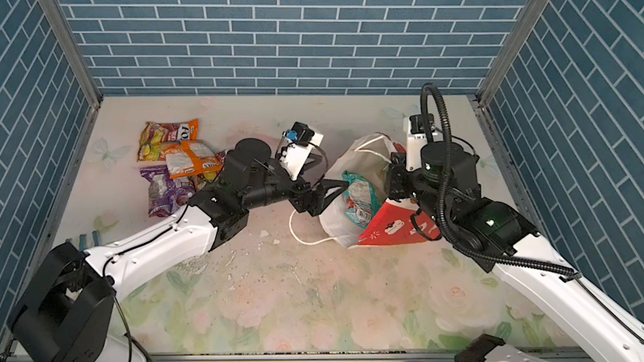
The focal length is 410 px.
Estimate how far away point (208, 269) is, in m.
0.906
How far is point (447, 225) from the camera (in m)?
0.555
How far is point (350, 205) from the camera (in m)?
0.872
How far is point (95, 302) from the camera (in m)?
0.422
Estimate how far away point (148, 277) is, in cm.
51.8
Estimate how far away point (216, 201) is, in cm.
63.4
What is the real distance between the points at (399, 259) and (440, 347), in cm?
18.6
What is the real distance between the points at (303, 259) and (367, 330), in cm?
19.2
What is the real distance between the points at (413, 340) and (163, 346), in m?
0.493
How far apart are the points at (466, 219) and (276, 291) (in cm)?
46.8
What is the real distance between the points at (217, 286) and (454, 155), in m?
0.573
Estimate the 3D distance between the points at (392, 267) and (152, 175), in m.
0.602
